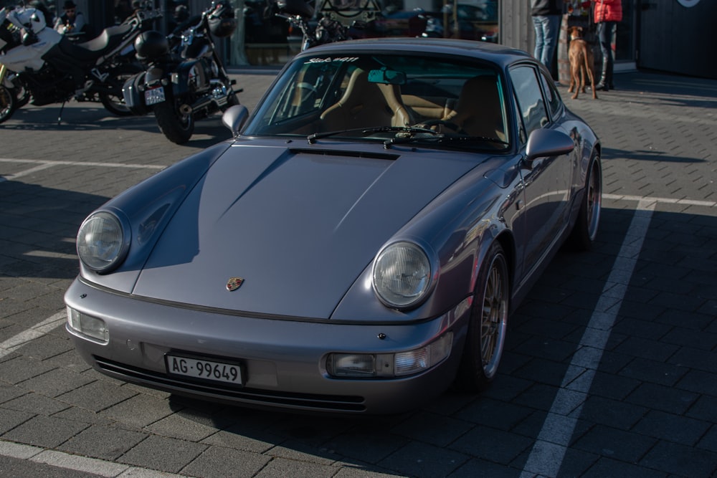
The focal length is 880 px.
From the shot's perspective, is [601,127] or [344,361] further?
[601,127]

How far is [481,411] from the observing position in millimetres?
3895

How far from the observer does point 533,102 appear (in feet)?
17.5

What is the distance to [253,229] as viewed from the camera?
3.91 metres

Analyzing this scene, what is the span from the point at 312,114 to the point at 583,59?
8748 mm

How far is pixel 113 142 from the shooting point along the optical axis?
10.6 meters

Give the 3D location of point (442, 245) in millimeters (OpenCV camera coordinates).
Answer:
(338, 26, 3572)

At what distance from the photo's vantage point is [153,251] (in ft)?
12.7

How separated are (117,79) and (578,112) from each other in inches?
244

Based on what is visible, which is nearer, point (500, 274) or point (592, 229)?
point (500, 274)

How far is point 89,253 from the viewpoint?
12.7ft

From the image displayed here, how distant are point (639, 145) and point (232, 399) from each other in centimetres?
762

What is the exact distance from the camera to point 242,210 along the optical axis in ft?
13.3

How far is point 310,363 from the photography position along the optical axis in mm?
3312

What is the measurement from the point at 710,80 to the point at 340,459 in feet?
48.3

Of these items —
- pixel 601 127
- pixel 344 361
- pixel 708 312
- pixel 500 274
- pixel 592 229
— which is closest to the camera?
pixel 344 361

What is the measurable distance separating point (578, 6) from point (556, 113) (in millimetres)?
7404

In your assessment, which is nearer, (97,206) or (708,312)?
(708,312)

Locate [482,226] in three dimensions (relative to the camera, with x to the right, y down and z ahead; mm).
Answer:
(546, -57, 3895)

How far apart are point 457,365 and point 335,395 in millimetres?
594

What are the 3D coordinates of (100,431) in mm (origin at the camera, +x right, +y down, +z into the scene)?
(-1071, 801, 3664)

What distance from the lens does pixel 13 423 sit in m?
3.73

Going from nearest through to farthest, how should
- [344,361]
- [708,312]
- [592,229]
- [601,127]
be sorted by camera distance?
[344,361] → [708,312] → [592,229] → [601,127]
